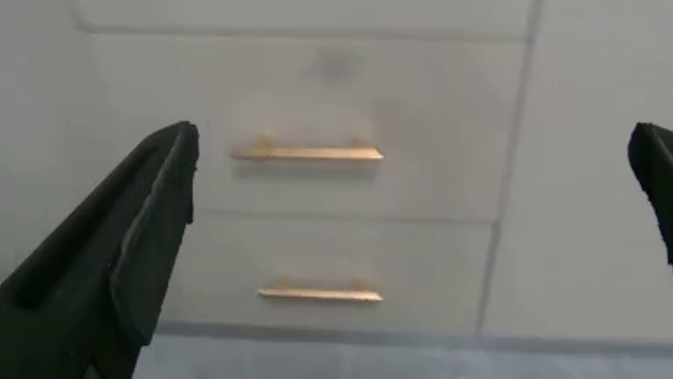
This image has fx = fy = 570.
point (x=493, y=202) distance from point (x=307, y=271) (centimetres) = 24
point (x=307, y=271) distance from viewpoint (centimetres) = 71
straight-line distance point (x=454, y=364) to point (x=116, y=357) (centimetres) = 82
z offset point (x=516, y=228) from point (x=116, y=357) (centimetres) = 55
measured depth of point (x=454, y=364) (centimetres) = 85
